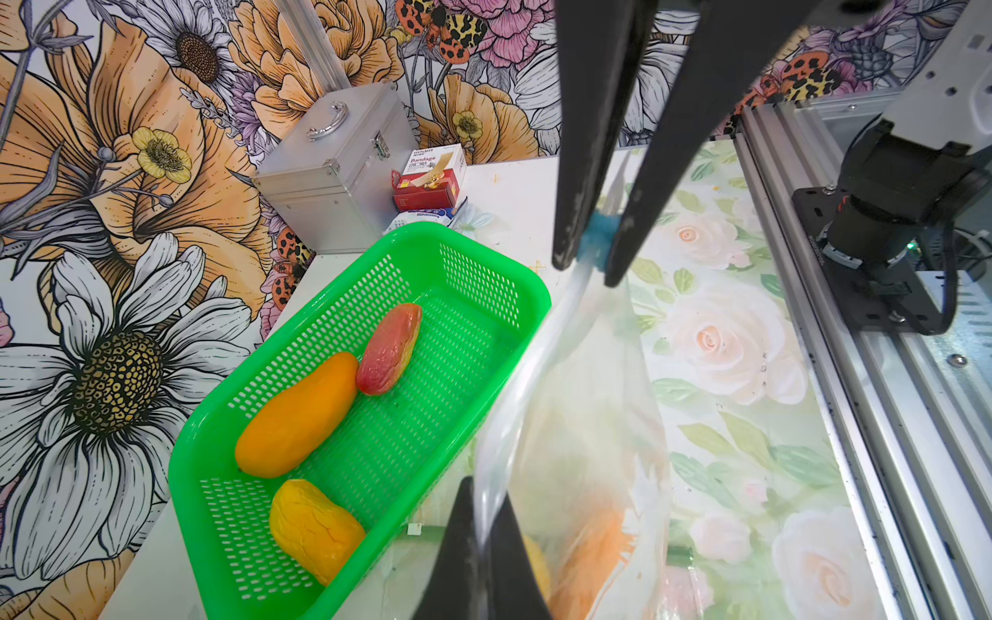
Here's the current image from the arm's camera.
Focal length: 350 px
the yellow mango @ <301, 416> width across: 7.1 centimetres.
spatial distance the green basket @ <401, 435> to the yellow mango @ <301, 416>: 11.1 centimetres.
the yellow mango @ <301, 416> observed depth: 38.7 centimetres.
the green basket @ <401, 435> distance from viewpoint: 41.0 centimetres.
